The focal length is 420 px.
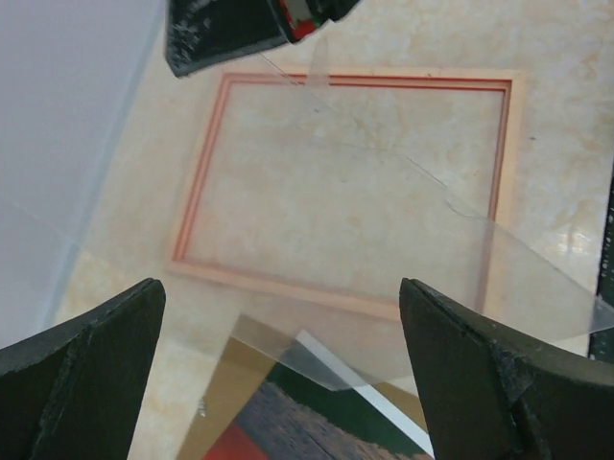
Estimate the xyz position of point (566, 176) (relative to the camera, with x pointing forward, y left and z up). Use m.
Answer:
(0.508, -0.306, 0.063)

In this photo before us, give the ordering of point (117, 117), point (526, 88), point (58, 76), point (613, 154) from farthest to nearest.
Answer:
point (117, 117)
point (58, 76)
point (526, 88)
point (613, 154)

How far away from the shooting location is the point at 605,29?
540 mm

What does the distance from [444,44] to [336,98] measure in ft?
0.539

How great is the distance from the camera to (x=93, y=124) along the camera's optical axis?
66.3 cm

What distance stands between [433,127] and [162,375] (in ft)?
1.643

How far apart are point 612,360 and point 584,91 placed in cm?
31.7

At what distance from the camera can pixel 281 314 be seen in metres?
0.547

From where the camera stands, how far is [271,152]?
610mm

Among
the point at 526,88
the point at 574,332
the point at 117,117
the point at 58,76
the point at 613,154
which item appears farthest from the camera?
the point at 117,117

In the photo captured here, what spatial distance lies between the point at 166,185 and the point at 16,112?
224 millimetres

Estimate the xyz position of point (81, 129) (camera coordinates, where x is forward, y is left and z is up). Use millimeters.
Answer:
(643, 366, 162)

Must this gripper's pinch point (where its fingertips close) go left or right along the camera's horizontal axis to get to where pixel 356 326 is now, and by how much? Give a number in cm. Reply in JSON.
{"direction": "right", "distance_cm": 7.0}

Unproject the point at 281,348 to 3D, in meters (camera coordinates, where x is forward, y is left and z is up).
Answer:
(0.536, 0.034, -0.154)

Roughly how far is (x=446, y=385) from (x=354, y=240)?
444 millimetres

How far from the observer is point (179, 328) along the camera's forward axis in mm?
576

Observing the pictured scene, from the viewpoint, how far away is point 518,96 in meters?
0.543

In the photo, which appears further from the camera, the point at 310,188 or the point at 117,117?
the point at 117,117

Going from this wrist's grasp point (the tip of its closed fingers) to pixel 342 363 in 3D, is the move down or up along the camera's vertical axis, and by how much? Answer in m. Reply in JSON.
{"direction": "down", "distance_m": 0.146}

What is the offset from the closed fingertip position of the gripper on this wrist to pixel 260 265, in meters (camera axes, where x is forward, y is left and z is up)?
(0.422, 0.055, -0.031)

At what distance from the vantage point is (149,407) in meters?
0.557

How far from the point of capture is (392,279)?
0.525 m

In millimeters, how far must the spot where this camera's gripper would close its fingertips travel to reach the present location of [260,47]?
93

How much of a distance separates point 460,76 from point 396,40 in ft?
0.359

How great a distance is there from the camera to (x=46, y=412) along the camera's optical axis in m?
0.071

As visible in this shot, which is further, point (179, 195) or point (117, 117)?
point (117, 117)

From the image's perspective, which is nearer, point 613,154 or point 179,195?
point 613,154
